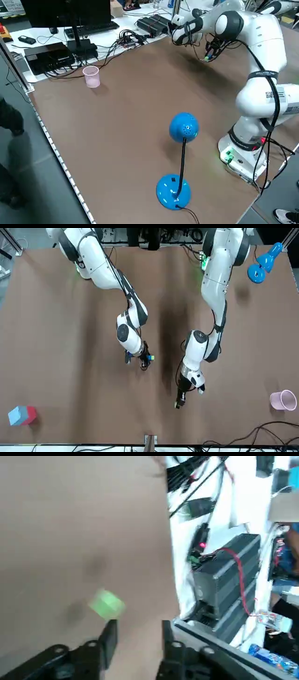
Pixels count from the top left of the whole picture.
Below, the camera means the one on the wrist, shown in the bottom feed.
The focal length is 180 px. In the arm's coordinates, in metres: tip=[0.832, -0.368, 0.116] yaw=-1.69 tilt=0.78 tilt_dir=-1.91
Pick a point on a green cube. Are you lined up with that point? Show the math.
Green cube: pixel (108, 603)
Going straight down, the gripper lands at: (86, 593)
Gap right in the image ~ -0.020 m (measured in the arm's xy plane; from this camera angle, the point appears right of the landing spot)
Gap up in the image ~ 0.025 m (measured in the arm's xy plane; from this camera angle, the point appears below the landing spot)
Image right, in the arm's axes = (cos(yaw), sin(yaw)) = (cos(-1.69), sin(-1.69)) = (-0.119, -0.993)
Image up, in the arm's axes = (-sin(yaw), cos(yaw)) = (0.993, -0.119)
Move = gap right * image right + gap up * image up = -0.020 * (-0.119, -0.993) + 0.025 * (0.993, -0.119) = (0.027, 0.017) m
New position = tip + move = (0.832, -0.368) + (0.027, 0.017) = (0.859, -0.351) m
Length of the move = sqrt(0.027**2 + 0.017**2) = 0.032 m
Lined up (within 0.02 m)? 0.032 >= 0.02, so no
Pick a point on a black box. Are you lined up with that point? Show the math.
Black box: pixel (223, 578)
Going straight down, the gripper lands at: (86, 593)
Gap right in the image ~ 0.255 m
Gap up in the image ~ -0.023 m (measured in the arm's xy plane; from this camera angle, the point appears above the landing spot)
Image right, in the arm's axes = (cos(yaw), sin(yaw)) = (cos(-1.69), sin(-1.69)) = (-0.119, -0.993)
Image up, in the arm's axes = (-sin(yaw), cos(yaw)) = (0.993, -0.119)
Move = gap right * image right + gap up * image up = 0.255 * (-0.119, -0.993) + (-0.023) * (0.993, -0.119) = (-0.053, -0.250) m
New position = tip + move = (0.832, -0.368) + (-0.053, -0.250) = (0.779, -0.618) m
Length of the move = sqrt((-0.053)**2 + (-0.250)**2) = 0.256 m
Lined up (within 0.02 m)? 0.256 >= 0.02, so no
